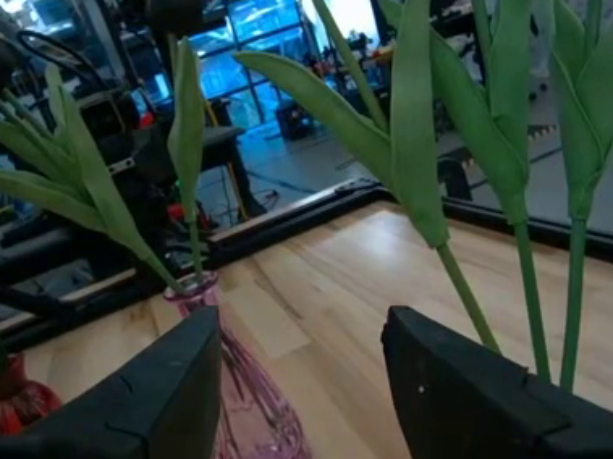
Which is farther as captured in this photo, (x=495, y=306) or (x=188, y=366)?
(x=495, y=306)

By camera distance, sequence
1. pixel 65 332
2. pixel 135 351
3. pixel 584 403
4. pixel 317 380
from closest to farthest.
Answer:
pixel 584 403 → pixel 317 380 → pixel 135 351 → pixel 65 332

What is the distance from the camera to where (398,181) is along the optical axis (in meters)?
0.195

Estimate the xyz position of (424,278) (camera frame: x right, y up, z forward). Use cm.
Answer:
(11.8, -5.0, 54.5)

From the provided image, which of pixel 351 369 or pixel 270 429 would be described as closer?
pixel 270 429

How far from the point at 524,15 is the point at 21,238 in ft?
3.757

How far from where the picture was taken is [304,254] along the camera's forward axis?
2.320 feet

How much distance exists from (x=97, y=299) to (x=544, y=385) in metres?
0.728

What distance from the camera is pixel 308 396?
1.358 ft

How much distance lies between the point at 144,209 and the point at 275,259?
0.635 ft

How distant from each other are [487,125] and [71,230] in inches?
40.42

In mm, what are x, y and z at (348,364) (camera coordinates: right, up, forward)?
(34, -112, 440)

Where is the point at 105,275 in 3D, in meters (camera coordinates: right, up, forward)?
(-0.419, -0.096, 1.060)

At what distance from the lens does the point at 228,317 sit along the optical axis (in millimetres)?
590

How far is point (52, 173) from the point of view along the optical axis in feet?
0.873

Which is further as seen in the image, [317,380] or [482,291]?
[482,291]

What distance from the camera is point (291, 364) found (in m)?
0.463

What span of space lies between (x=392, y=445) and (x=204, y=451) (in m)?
0.285

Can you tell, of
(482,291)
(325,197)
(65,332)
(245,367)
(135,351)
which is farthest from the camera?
(325,197)

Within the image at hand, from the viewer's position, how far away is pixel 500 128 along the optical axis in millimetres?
190

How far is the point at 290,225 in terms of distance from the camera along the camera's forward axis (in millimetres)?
799

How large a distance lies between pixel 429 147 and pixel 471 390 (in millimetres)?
132

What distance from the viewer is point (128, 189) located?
0.681 metres
